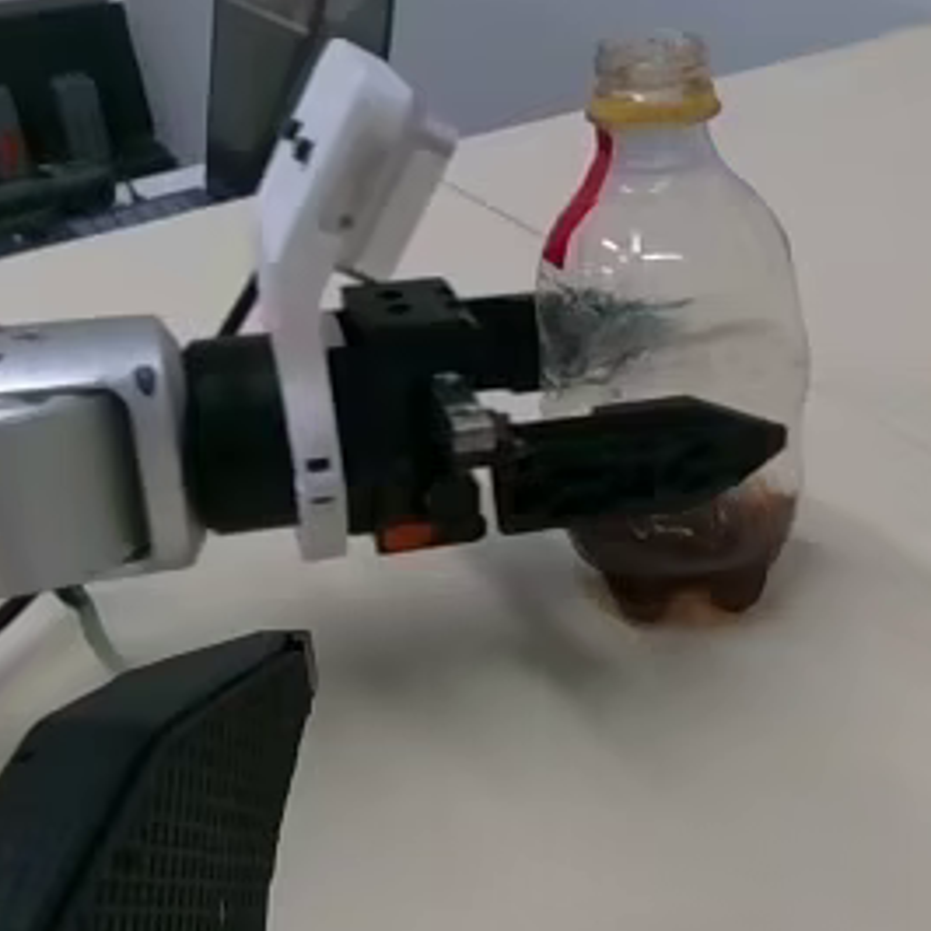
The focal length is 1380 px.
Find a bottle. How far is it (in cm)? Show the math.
Position in the image: (666, 278)
Opposite edges: (653, 37), (691, 620)
Size in the image = sqrt((691 - 653)^2 + (620 - 37)^2) = 584 px
True size: about 14.6 cm
Depth = focal length * true size / size in the image = 1380 * 14.6 / 584 = 34.5 cm
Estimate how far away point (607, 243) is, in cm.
32.6
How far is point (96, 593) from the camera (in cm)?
38.9
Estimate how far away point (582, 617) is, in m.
0.363
